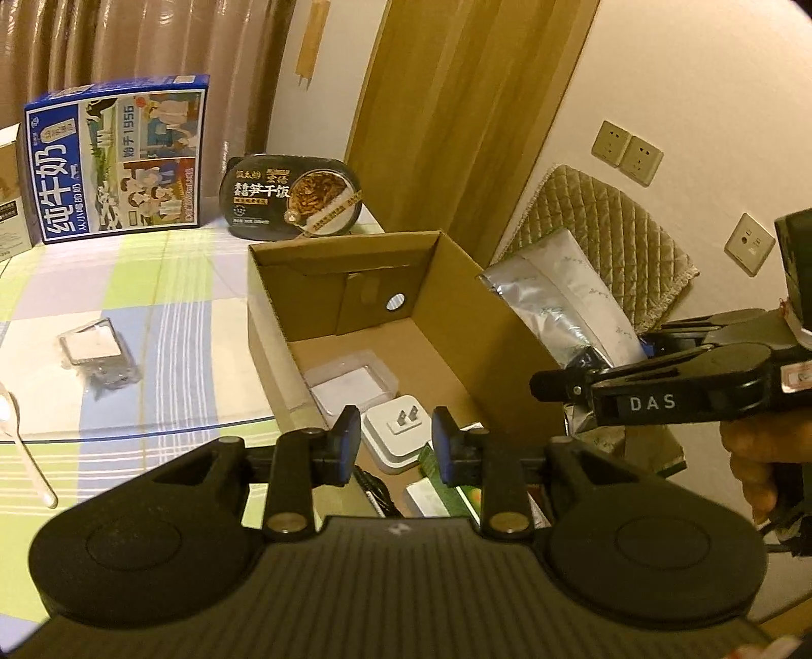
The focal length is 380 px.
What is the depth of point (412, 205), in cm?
80.7
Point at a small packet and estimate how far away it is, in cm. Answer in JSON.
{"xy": [94, 349], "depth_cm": 27.6}
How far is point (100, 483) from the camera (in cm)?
22.3
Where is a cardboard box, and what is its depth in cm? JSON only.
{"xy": [455, 346], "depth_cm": 42.5}
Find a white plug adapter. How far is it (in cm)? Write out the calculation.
Location: (396, 426)
Endpoints: (382, 403), (416, 463)
Span in the image = sqrt((416 - 382)^2 + (463 - 403)^2) = 69 px
Actual span ≈ 6.2 cm
Depth = focal length * actual span / span in the image = 380 * 6.2 / 69 = 34.1 cm
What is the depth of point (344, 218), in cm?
54.8
